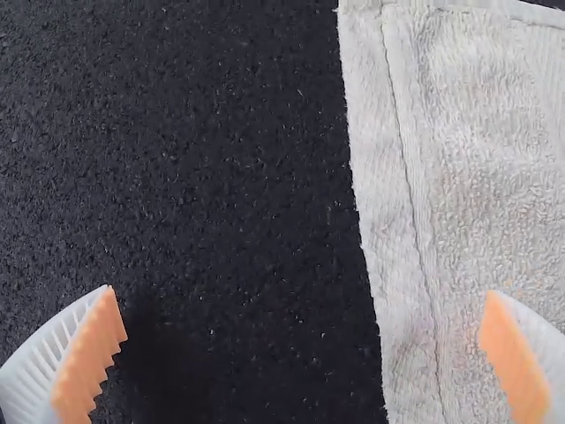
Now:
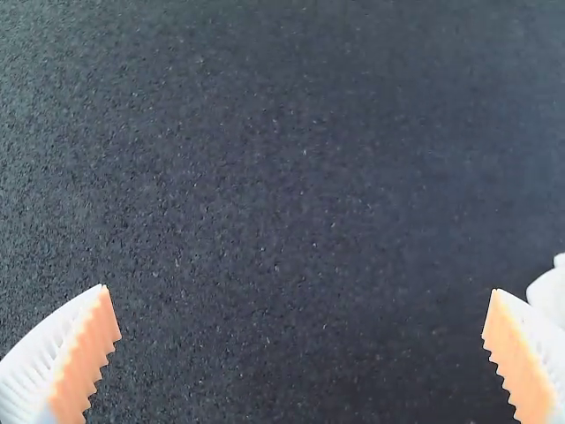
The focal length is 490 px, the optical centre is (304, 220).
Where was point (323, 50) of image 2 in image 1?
[164, 122]
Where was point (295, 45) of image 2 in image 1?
[110, 124]
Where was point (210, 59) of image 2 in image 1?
out of view
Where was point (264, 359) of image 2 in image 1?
out of view
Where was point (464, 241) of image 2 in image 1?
out of view
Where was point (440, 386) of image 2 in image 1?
out of view
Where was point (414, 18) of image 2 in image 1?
out of view
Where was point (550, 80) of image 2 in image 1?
out of view
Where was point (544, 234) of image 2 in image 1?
out of view
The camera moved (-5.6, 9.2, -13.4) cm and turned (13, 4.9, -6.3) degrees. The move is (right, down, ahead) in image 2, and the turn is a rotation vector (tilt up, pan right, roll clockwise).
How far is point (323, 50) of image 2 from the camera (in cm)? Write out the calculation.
In image 1: (164, 122)
Lens distortion: too large to triangulate
Depth ≈ 25.6 cm
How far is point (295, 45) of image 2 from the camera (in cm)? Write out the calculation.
In image 1: (110, 124)
Lens distortion: too large to triangulate
Depth ≈ 25.4 cm
